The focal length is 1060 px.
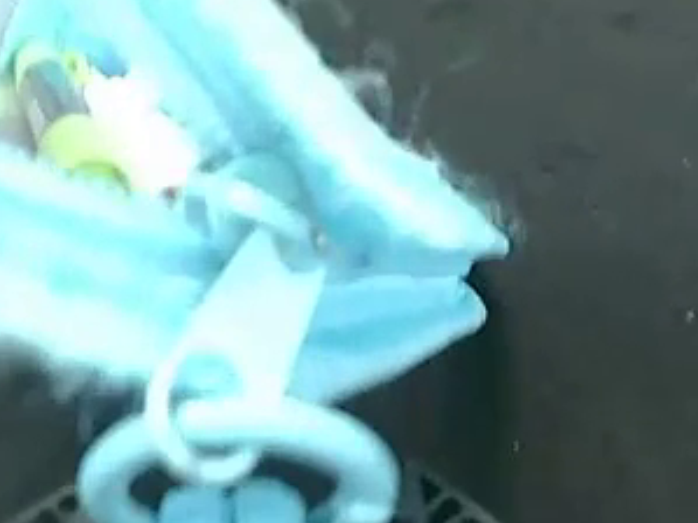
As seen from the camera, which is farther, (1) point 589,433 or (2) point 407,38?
(2) point 407,38

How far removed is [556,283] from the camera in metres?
0.273

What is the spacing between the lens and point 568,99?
321mm

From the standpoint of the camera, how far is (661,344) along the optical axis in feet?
0.873

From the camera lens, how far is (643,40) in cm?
34.7

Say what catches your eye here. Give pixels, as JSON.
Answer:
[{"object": "green pen", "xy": [75, 134]}]

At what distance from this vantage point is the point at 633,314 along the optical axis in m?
0.271

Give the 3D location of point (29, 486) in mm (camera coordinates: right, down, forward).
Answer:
(-65, 46, 207)

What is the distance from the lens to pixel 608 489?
236mm

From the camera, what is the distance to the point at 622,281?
277 millimetres

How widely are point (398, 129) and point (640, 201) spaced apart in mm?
67

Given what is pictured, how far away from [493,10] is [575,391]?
0.142m

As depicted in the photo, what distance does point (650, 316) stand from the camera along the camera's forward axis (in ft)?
0.889

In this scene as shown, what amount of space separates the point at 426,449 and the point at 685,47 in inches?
6.98

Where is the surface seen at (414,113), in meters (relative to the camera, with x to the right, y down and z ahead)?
(0.018, -0.041, 0.305)

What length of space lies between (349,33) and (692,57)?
0.106 m
